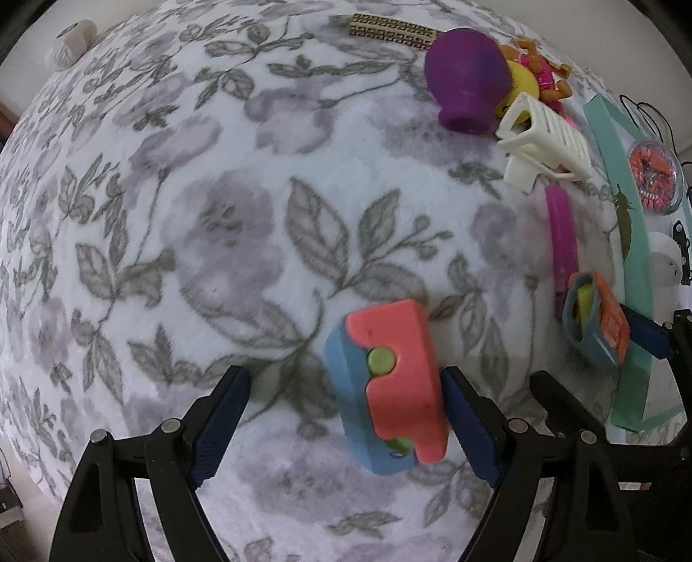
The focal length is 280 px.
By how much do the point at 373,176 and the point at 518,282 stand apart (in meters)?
0.093

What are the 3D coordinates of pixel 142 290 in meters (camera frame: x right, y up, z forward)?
(-0.107, -0.003, 0.117)

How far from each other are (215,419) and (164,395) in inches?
2.30

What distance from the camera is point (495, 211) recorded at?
0.429 ft

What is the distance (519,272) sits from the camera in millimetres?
126

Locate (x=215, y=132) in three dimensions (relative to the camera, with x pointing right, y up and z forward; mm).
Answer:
(-76, 89, 134)

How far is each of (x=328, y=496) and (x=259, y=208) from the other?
0.474ft

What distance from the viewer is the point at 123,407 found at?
0.347 feet

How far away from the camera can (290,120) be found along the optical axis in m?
0.135

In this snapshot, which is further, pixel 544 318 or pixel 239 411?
pixel 544 318

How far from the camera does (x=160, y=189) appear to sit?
127mm

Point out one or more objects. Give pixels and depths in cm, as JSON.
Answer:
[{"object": "coral-and-blue carrot knife toy", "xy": [390, 387], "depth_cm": 9.5}, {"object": "floral blanket", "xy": [185, 221], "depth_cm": 12.4}]

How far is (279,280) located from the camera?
12.1 centimetres

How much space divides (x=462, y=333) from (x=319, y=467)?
92 millimetres

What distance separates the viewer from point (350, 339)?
0.323 feet

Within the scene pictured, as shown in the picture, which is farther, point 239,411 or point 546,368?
point 546,368

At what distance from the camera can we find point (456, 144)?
137mm
